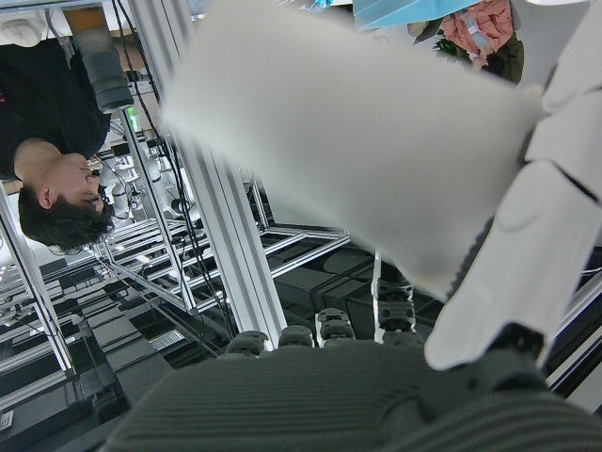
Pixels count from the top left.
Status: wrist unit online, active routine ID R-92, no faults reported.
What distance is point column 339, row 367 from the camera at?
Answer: 4.3 inches
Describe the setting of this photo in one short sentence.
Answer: It looks like an indoor lab or workshop with metal framing and equipment.
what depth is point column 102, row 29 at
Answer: 35.8 inches
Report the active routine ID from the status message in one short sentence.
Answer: The active routine ID is R-92.
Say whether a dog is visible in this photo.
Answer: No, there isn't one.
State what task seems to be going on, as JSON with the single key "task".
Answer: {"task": "holding or moving a pale, flat-sided object with a robotic hand"}
